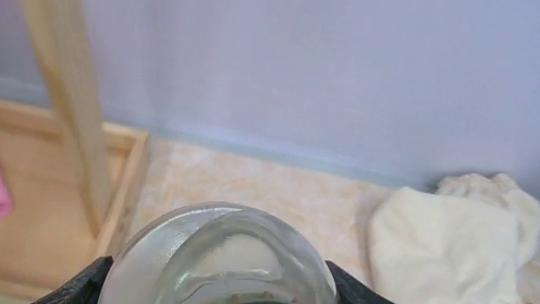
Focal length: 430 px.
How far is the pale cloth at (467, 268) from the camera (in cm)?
53.8
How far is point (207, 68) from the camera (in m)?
0.54
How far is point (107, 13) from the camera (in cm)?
49.7
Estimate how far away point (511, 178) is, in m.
0.62
